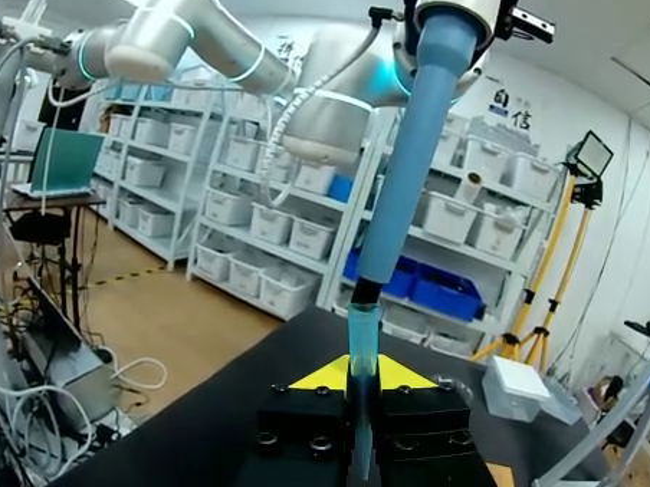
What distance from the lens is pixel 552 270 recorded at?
1.85 metres

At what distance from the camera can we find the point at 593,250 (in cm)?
172.6

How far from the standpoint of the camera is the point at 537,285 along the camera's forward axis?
4.647 ft

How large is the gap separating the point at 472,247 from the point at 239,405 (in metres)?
1.61

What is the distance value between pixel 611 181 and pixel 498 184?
1333 mm

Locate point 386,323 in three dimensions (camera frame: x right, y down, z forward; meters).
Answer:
(0.386, 0.519, 1.881)

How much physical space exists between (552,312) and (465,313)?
0.64m

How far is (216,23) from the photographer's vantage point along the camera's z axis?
400mm

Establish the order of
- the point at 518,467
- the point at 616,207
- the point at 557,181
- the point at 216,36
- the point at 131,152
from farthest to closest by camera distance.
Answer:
the point at 131,152 → the point at 616,207 → the point at 557,181 → the point at 216,36 → the point at 518,467

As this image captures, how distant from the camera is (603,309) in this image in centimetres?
171.2

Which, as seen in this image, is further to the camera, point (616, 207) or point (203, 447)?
point (616, 207)

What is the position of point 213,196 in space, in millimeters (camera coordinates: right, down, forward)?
(-843, -353, 2163)

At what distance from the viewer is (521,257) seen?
71.75 inches

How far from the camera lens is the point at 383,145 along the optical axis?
1750mm

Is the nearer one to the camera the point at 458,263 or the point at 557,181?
the point at 557,181

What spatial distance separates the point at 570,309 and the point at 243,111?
9.900ft

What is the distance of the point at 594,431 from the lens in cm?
20.2

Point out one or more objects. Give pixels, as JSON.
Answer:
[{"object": "thin clear test tube", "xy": [360, 418]}]
